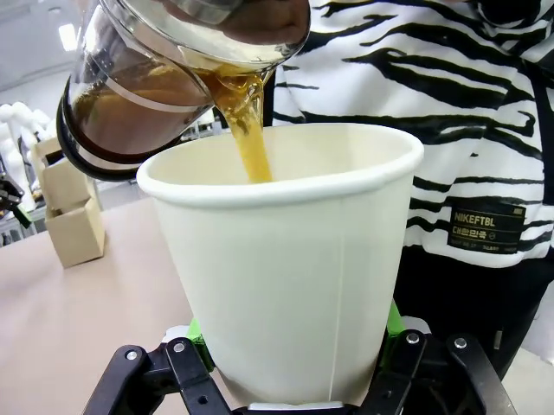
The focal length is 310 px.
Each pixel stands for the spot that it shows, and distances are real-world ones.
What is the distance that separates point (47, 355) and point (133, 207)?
0.539 metres

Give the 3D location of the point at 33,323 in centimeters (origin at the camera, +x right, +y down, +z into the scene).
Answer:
(-32.4, 14.5, 30.9)

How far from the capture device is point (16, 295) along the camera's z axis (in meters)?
0.381

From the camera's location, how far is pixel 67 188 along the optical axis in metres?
0.502

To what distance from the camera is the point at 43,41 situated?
9.463ft

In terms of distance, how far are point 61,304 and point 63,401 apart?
19.4 centimetres

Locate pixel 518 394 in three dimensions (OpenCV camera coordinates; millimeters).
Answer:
(940, 704, 811)

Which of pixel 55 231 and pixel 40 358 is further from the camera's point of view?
pixel 55 231

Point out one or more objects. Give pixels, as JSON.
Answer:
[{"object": "cup", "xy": [295, 260]}, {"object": "brown drink", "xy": [251, 130]}, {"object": "pitcher", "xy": [130, 95]}]

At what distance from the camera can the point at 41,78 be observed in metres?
4.439

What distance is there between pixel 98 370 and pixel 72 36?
482.4cm

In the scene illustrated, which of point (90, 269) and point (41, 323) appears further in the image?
point (90, 269)

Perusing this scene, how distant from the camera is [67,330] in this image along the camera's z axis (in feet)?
0.977

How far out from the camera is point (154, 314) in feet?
1.062

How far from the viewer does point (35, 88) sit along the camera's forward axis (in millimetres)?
4423

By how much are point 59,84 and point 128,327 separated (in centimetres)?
653.0

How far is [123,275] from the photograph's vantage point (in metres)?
0.417

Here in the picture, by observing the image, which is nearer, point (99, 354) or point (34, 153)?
point (99, 354)
